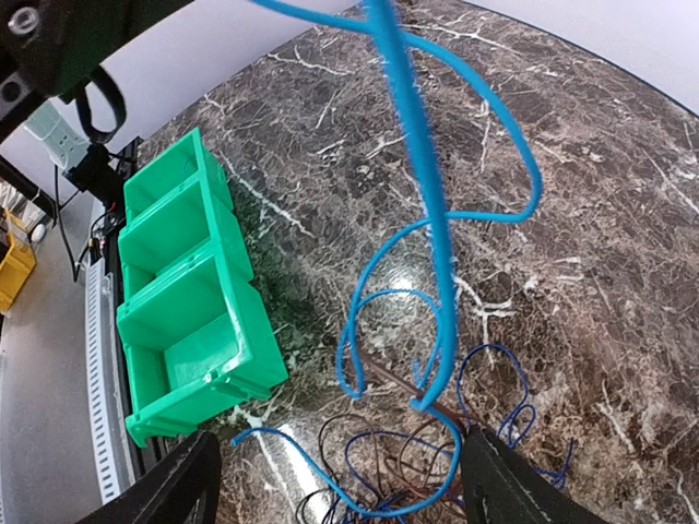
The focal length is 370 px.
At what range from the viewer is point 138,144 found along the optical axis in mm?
737

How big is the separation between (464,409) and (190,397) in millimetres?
206

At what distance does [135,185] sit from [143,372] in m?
0.279

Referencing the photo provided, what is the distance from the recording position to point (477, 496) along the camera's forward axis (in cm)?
8.4

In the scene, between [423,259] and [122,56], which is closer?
[423,259]

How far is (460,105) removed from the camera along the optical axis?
1.362 feet

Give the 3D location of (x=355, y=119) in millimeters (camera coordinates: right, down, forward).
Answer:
(21, -189, 470)

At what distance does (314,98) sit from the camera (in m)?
0.535

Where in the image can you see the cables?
(437,274)

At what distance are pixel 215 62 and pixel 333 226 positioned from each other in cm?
59.9

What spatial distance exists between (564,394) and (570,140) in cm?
26.2

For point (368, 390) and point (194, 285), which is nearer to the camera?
point (368, 390)

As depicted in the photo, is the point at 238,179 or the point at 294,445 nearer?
the point at 294,445

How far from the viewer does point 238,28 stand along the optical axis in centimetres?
69.4

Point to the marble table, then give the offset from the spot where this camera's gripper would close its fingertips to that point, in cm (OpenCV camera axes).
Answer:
(612, 274), offset (22.6, -4.2, 16.1)

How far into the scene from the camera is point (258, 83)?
638 millimetres

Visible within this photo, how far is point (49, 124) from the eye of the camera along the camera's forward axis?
388 millimetres

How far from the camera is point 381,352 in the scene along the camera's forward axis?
0.302 metres

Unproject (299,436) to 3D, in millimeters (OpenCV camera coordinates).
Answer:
(-33, 144, 288)
